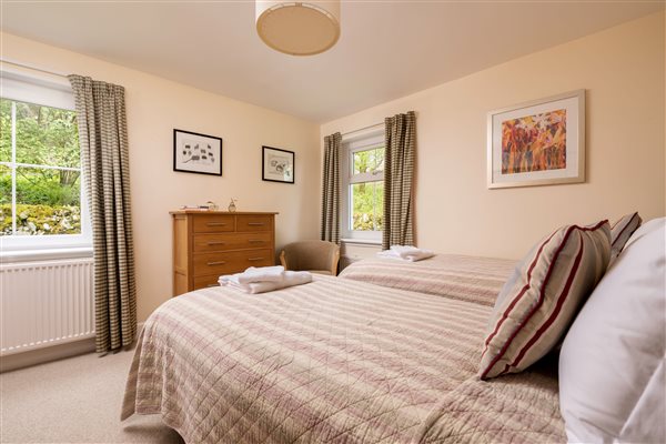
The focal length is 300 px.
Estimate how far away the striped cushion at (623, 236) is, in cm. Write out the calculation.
Opposite edges: (641, 217), (612, 256)
True size ~ 21.5 cm
Size in the image = sqrt((641 - 612)**2 + (256 - 217)**2) = 49 px
Depth = focal length * true size / size in the image = 300 * 21.5 / 49 = 131.6 cm
